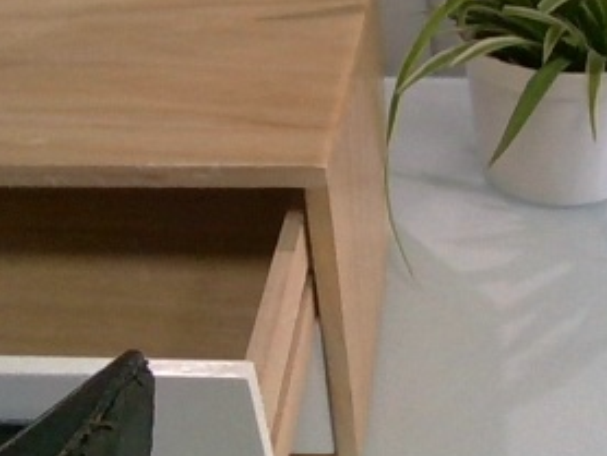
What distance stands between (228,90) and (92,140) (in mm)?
73

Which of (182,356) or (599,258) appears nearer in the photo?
(182,356)

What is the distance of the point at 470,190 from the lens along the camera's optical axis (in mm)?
735

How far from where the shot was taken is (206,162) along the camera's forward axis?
39.2 cm

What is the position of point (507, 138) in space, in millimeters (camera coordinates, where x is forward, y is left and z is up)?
(560, -134, 59)

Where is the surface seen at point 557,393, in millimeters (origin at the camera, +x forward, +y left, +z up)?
(539, -161, -106)

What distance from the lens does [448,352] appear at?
57.9 centimetres

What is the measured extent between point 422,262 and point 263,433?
1.181 feet

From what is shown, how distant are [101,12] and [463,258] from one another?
310mm

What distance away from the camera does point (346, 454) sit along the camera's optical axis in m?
0.494

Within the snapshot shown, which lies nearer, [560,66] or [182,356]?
[182,356]

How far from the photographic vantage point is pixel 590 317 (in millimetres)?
591

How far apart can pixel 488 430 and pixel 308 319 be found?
168mm

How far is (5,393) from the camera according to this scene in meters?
0.323

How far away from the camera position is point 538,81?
572 millimetres

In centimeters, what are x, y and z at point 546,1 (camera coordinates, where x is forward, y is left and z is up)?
(54.0, -15.6, 14.7)

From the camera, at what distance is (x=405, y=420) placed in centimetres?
53.6

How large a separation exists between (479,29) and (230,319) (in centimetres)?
34.1

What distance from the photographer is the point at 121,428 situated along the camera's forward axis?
0.094 meters

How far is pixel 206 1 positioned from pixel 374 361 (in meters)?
0.257
